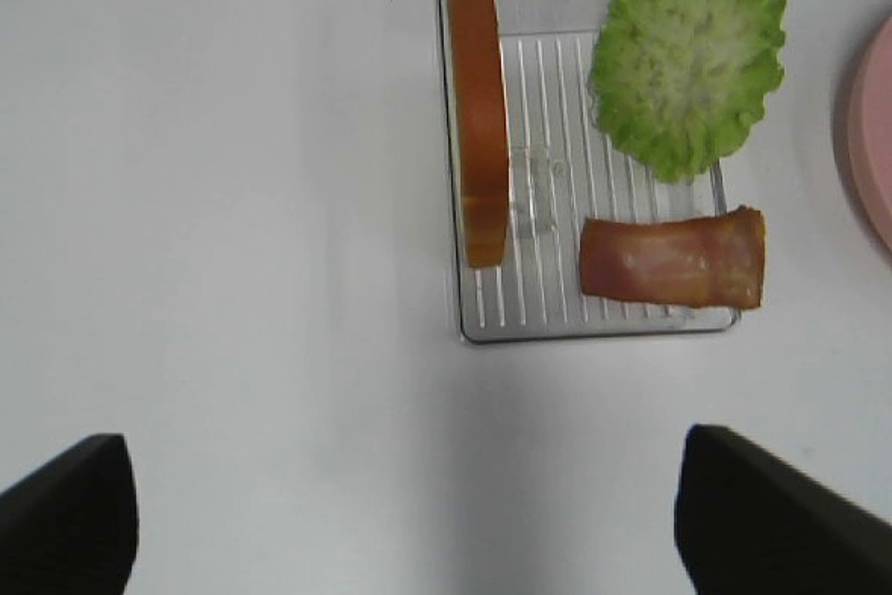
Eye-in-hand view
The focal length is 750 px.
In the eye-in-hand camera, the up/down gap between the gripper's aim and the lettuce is 5 cm up.
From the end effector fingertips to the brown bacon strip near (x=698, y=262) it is 30 cm.
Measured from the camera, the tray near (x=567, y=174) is 42 cm away.
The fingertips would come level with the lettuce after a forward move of 29 cm.
